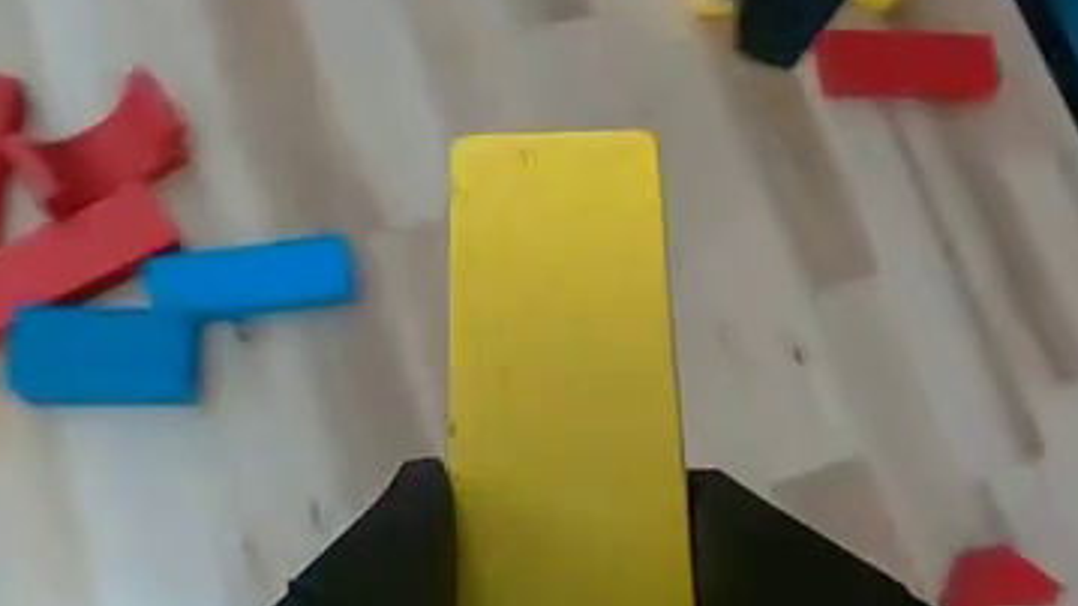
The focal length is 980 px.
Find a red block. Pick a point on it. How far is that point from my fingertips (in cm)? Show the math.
Where the fingertips would meet: pixel (567, 509), depth ≈ 11.0 cm
Red block: pixel (79, 256), depth ≈ 35.6 cm
Forward = object depth − fingertip depth = 35.6 − 11.0 = 24.6 cm
Right of the fingertips ≈ -15.6 cm
Down from the fingertips ≈ -4.9 cm
Total distance = √(forward² + right² + down²) = √(24.6² + (-15.6)² + (-4.9)²) = 29.5 cm
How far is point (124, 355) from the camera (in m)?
0.336
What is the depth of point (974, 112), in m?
0.477
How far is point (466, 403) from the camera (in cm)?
10.4
